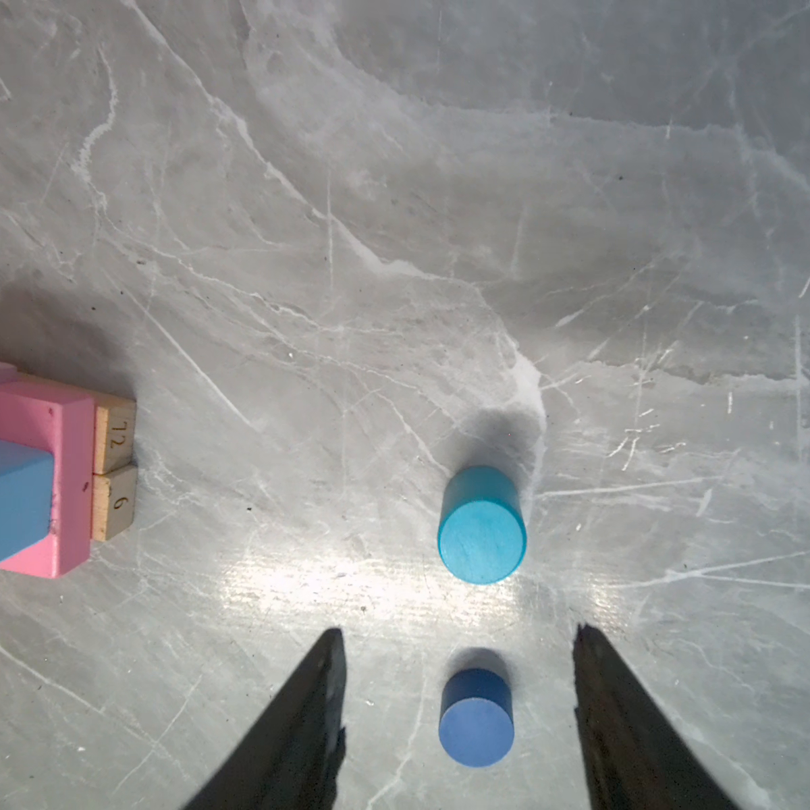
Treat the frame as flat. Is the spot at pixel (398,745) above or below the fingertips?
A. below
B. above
A. below
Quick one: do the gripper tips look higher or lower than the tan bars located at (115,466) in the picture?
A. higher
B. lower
B. lower
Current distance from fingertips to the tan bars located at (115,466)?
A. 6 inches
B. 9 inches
A. 6 inches
